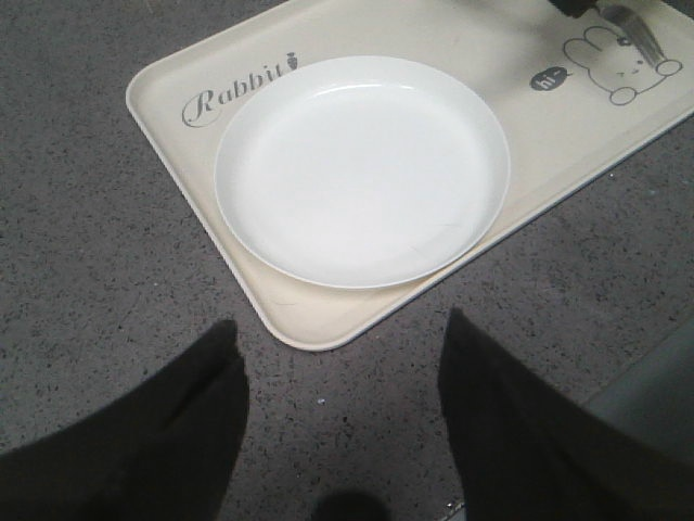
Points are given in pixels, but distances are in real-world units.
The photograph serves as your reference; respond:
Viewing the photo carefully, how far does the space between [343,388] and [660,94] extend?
0.296 metres

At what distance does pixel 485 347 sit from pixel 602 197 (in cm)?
27.1

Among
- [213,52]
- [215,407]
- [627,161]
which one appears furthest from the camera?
[213,52]

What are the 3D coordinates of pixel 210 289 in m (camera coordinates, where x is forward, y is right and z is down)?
(0.316, -0.081, 0.031)

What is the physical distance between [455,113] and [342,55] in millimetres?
110

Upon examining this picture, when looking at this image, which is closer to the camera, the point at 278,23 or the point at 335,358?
the point at 335,358

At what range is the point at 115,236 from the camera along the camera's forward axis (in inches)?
13.41

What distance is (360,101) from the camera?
0.383m

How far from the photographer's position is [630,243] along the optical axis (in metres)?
0.315

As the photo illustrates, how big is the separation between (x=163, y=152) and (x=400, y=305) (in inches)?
7.58

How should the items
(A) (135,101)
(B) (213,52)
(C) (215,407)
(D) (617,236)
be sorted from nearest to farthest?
(C) (215,407) < (D) (617,236) < (A) (135,101) < (B) (213,52)

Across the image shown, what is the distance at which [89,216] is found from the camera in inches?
13.80

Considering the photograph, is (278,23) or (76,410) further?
(278,23)

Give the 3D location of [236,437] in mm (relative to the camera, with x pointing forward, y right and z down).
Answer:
(108, -22, 41)

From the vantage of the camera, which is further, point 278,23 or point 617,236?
point 278,23

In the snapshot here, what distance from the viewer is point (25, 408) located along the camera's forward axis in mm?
285

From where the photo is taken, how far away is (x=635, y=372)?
27.5 centimetres

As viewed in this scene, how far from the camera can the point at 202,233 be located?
0.338m

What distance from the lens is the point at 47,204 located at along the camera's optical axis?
0.358 meters

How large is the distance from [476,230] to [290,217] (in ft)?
0.376

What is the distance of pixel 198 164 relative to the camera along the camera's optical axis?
36.5cm

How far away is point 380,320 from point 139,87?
257 mm

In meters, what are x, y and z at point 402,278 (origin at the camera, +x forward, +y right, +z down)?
(0.298, 0.031, 0.024)
